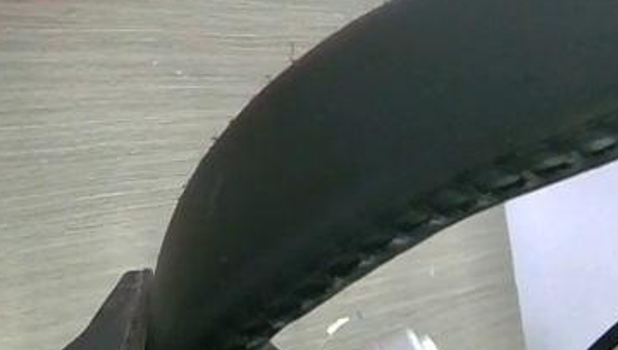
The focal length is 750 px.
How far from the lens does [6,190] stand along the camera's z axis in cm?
45.9

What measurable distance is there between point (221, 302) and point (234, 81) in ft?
1.773

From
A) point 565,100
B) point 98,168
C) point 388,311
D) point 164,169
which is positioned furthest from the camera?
point 388,311

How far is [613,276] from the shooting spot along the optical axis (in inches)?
31.96

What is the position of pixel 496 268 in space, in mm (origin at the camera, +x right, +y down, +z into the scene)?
(197, 101, 838)

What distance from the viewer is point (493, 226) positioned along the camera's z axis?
2.774 feet

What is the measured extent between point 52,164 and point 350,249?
448 millimetres

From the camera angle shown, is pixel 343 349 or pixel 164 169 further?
pixel 343 349

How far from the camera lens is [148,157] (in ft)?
1.778

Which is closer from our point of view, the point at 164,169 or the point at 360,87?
the point at 360,87

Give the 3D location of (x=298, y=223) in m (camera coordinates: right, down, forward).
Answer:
(-0.001, 0.005, 0.077)

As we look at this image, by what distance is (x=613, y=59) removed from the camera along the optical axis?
0.071 metres

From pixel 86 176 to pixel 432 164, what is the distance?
0.462 meters

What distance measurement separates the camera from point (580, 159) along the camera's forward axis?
0.070 metres

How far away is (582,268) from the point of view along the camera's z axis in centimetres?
83.2

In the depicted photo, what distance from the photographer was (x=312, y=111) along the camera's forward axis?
0.273 ft

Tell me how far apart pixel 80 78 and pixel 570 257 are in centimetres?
56.6

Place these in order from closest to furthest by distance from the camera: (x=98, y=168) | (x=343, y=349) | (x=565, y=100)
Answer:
(x=565, y=100) < (x=98, y=168) < (x=343, y=349)

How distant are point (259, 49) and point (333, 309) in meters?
0.232

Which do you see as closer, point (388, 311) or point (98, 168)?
point (98, 168)

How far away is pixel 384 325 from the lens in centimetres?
69.8

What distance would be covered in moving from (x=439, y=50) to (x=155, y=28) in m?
0.511

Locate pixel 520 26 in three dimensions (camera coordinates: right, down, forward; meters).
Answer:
(0.020, -0.014, 0.076)
